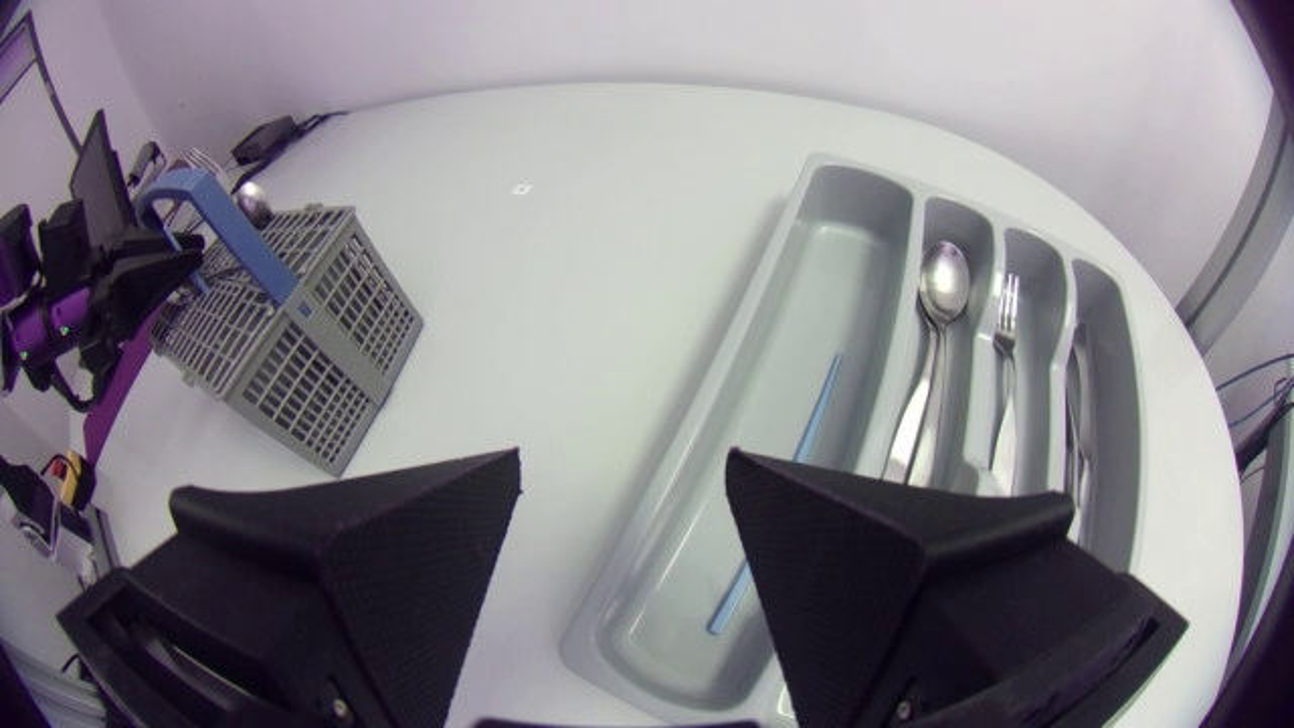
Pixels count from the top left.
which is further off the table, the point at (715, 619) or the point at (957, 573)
The point at (957, 573)
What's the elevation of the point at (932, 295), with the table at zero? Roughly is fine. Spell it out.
Two centimetres
